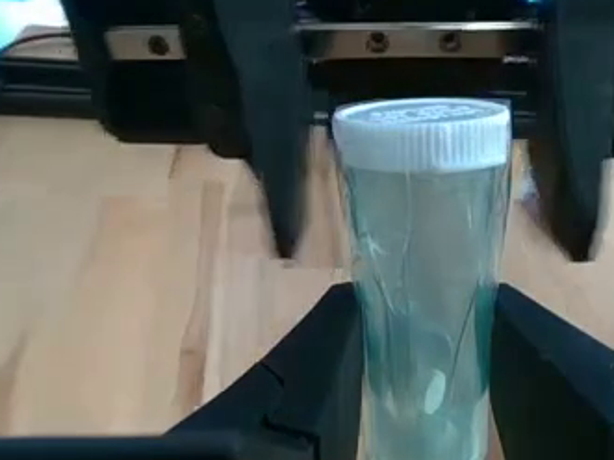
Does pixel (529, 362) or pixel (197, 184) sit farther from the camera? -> Pixel (197, 184)
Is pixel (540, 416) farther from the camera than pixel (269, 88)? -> No
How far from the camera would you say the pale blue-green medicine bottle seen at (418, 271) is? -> ~92 mm
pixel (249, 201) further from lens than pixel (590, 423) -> Yes
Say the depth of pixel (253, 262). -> ~426 mm
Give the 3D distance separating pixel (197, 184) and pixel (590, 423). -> ~444 mm
